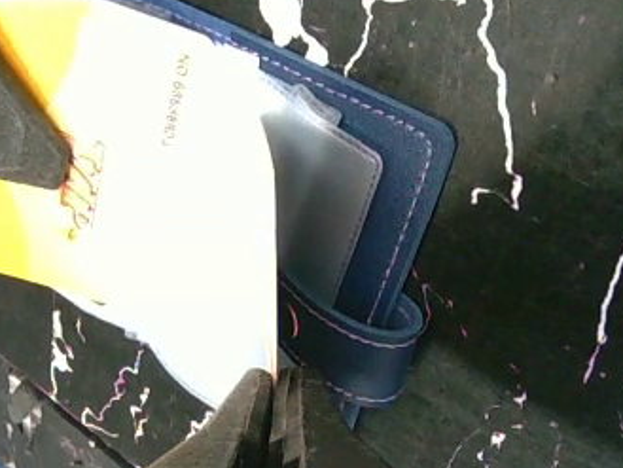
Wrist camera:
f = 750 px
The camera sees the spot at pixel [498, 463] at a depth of 170 mm.
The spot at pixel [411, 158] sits 155 mm from the camera.
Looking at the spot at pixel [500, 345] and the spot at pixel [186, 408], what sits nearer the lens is the spot at pixel [500, 345].
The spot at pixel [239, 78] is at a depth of 170 mm.
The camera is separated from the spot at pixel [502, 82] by 141 mm.
